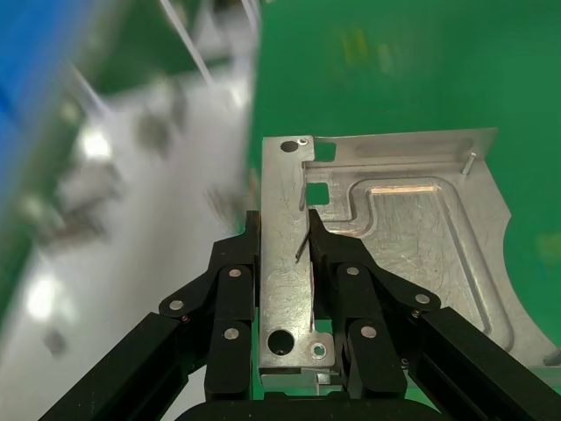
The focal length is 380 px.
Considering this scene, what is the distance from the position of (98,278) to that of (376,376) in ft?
1.65

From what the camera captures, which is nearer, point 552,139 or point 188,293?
point 188,293

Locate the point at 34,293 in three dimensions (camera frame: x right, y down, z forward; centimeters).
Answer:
(-34.8, 11.8, 51.4)

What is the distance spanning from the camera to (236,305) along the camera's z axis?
0.346 feet

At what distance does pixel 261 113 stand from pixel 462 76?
0.23 m

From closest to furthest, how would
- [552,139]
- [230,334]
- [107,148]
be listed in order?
1. [230,334]
2. [552,139]
3. [107,148]

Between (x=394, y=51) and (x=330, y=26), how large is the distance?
10.6cm

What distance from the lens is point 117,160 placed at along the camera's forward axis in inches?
24.81

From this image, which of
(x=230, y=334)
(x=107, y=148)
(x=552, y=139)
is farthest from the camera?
(x=107, y=148)

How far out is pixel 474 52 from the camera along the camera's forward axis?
1.435ft

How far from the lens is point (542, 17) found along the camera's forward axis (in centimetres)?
43.6

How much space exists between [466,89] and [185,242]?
37.7cm

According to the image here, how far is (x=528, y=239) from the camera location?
0.33 m

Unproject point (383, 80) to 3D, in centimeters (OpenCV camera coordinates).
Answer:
(11.9, -15.2, 45.4)

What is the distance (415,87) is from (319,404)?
428mm

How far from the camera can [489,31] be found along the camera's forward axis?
447mm

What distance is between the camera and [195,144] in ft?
1.96

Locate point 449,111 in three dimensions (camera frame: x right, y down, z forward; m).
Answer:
(0.175, -0.103, 0.408)

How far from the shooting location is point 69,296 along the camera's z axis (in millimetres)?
499

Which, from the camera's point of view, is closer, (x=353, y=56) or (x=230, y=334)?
(x=230, y=334)

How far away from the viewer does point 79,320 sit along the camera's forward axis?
47.6cm

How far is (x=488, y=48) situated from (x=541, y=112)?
0.338 feet

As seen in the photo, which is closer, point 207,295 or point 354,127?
point 207,295
